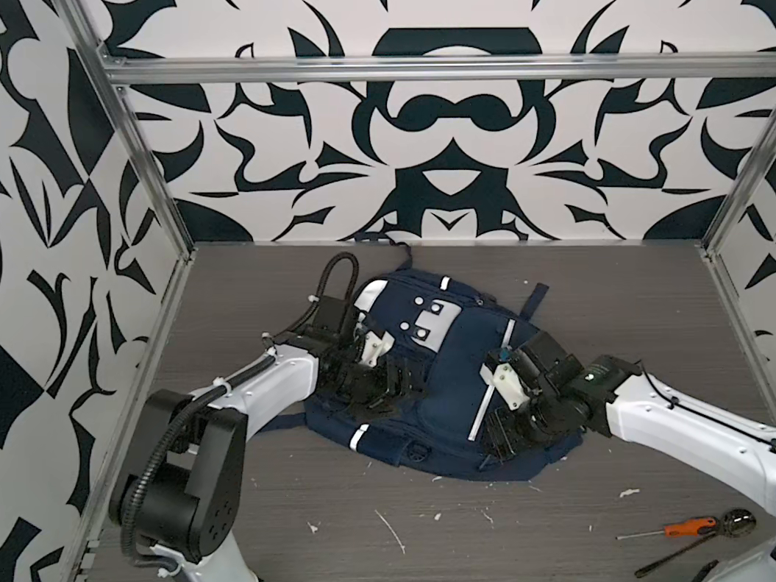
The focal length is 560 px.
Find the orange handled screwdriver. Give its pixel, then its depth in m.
(677, 530), 0.835 m
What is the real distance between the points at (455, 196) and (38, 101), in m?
0.742
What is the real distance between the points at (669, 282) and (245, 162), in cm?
93.4
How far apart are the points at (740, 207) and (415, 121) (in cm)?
70.8
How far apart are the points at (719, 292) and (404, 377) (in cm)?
78.0
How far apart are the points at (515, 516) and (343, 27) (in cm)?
83.8
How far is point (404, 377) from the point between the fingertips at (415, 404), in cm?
9.2
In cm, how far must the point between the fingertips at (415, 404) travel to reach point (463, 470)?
12.7
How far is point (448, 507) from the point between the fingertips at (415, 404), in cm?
16.8
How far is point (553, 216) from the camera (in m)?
1.245
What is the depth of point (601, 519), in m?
0.863
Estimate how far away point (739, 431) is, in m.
0.506
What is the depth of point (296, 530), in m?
0.863
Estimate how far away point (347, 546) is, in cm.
84.3
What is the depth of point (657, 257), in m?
1.248
